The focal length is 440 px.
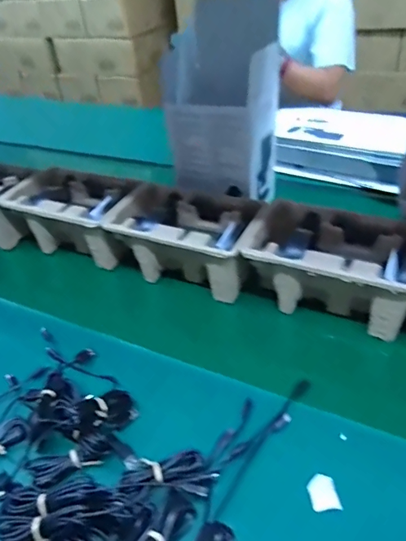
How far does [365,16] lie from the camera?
164.9cm

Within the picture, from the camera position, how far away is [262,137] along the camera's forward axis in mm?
743

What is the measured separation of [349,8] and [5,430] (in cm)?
127.8

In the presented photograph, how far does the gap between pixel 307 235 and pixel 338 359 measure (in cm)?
17.3

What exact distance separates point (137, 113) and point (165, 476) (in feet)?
5.94

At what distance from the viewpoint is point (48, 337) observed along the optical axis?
633 millimetres

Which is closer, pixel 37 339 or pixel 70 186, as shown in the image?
pixel 37 339

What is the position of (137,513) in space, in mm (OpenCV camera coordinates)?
(-63, 233, 427)

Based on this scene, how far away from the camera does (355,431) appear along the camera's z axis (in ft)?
1.62

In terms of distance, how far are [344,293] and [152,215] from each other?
0.32m

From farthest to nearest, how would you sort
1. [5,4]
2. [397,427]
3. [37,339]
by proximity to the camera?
1. [5,4]
2. [37,339]
3. [397,427]

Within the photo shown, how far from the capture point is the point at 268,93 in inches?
27.91

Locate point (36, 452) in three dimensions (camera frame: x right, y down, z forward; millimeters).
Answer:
(-188, 205, 499)

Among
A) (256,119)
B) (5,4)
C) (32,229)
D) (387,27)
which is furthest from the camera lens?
(5,4)

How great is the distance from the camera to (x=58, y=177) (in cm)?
82.8

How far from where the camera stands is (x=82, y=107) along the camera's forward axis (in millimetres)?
2009

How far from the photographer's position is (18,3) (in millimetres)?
2075

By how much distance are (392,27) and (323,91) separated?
2.413 feet

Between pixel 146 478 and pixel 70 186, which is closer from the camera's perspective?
pixel 146 478

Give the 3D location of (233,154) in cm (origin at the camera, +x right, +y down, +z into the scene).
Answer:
(5.0, -18.9, 71.9)

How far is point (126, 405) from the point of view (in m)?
0.54

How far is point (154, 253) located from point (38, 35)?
6.796ft

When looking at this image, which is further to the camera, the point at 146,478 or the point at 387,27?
the point at 387,27
